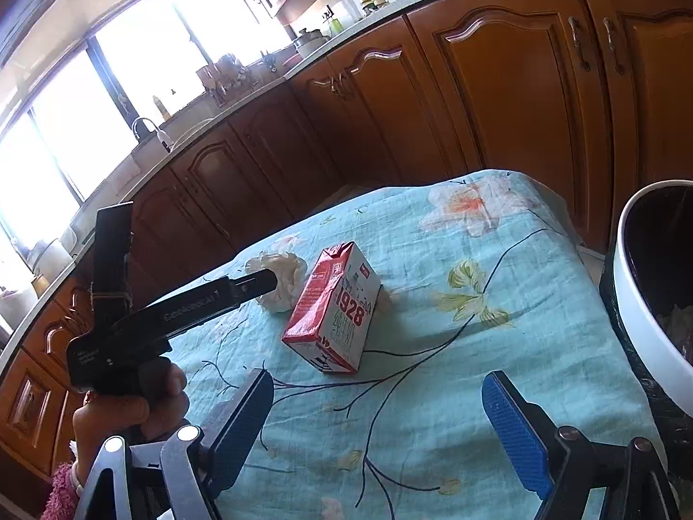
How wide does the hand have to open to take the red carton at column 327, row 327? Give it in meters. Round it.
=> 0.05 m.
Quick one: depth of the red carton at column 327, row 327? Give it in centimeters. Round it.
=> 18 cm.
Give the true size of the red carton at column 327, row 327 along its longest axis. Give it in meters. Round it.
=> 0.09 m.
